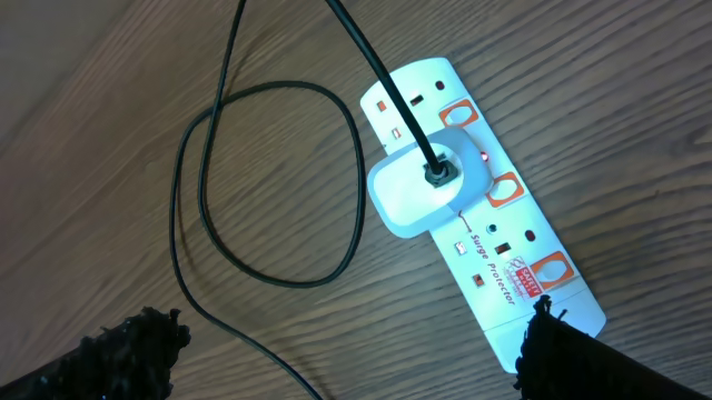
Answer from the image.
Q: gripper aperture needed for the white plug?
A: 2.6 inches
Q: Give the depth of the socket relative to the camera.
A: 8.6 inches
